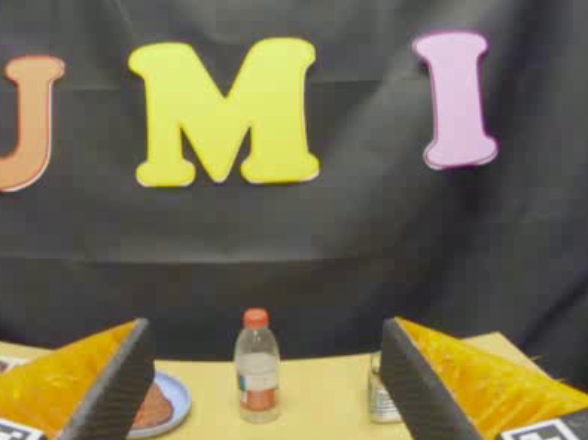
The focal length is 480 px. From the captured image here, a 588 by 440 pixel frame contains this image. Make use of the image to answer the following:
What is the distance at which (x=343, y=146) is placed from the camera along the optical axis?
35.71 inches

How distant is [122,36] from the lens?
0.807 metres

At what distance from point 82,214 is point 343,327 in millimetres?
596

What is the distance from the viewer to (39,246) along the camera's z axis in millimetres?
885

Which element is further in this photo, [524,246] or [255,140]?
[524,246]

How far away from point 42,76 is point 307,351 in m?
0.852

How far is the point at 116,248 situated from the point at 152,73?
40.2 centimetres

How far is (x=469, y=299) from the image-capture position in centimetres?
103.8

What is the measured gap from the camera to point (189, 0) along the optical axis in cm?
79.9

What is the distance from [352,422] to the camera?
667mm

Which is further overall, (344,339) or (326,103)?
(344,339)

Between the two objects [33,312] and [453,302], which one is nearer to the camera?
[33,312]

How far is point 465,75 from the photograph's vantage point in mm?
868

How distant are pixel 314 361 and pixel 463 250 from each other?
42.0cm

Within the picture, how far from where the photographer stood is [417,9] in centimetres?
83.6

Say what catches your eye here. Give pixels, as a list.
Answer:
- small clear bottle (255,364)

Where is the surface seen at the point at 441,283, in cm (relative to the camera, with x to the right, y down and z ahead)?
(32.1, 17.2, 102.3)

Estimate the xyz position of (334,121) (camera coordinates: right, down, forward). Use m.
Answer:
(0.077, -0.214, 0.892)
